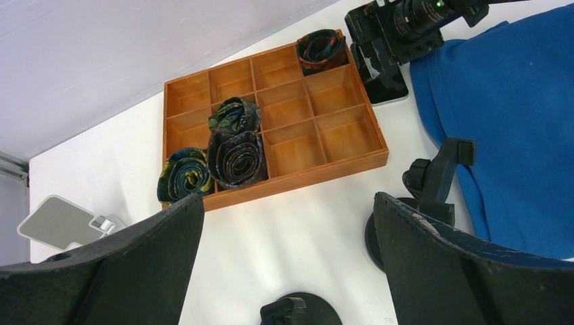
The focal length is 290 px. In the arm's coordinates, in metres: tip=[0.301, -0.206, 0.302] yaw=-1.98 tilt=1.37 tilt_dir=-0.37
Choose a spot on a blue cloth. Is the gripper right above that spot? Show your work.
Blue cloth: pixel (493, 82)
Spot straight below the gripper: (332, 272)
Gap right in the image ≈ 0.258 m
Gap up in the image ≈ 0.246 m
Image right, in the arm's axes = (cos(yaw), sin(yaw)) = (cos(-1.98), sin(-1.98)) = (-0.398, -0.917)
Image up, in the arm's axes = (-sin(yaw), cos(yaw)) = (0.917, -0.398)
Move = gap right × image right + gap up × image up = 0.258 × (-0.398, -0.917) + 0.246 × (0.917, -0.398) = (0.123, -0.334) m
Goal = tip + move = (0.301, -0.206) + (0.123, -0.334) = (0.424, -0.540) m
Distance to move = √(0.123² + (-0.334)²) = 0.356 m
Lined up (within 0.02 m)? 0.356 ≥ 0.02, so no
